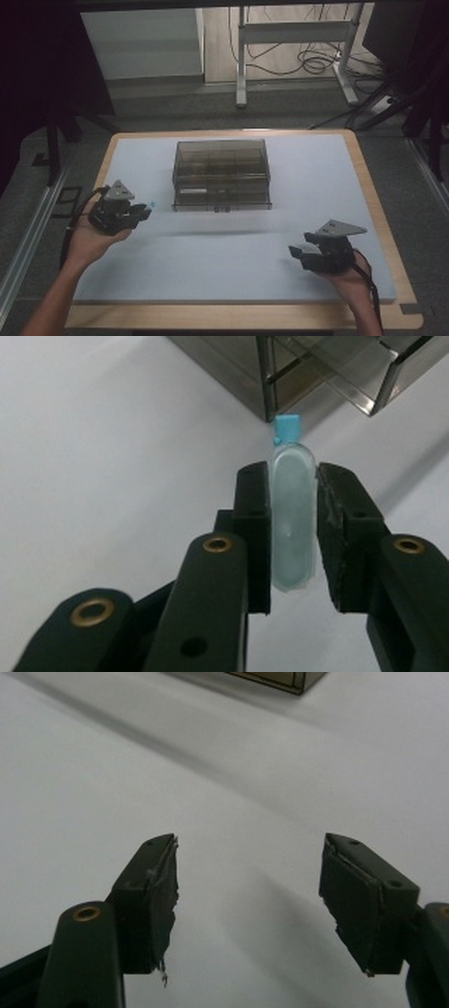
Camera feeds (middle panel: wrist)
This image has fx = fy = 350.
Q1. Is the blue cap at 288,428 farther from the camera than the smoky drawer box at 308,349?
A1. No.

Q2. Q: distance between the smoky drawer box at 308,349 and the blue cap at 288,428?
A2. 69 mm.

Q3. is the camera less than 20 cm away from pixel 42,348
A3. No.

